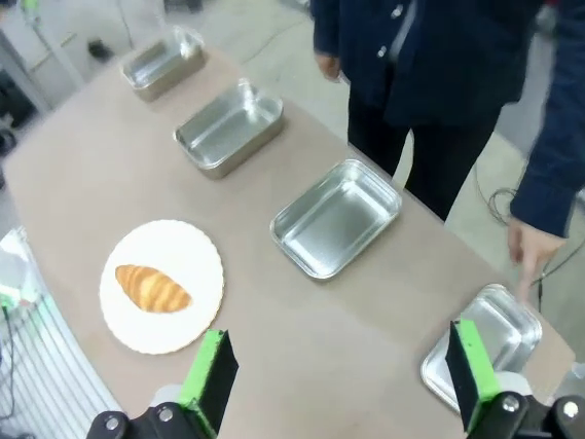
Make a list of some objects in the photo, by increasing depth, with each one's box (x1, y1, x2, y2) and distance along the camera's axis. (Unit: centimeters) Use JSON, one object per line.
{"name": "croissant", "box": [115, 265, 191, 313], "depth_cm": 51.6}
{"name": "silver metal tray", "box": [422, 285, 542, 411], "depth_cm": 53.8}
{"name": "white plate", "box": [100, 220, 224, 355], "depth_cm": 57.7}
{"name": "silver metal tray", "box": [270, 159, 402, 280], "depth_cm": 59.5}
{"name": "silver metal tray", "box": [174, 79, 284, 178], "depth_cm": 65.4}
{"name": "silver metal tray", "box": [122, 27, 206, 102], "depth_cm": 73.9}

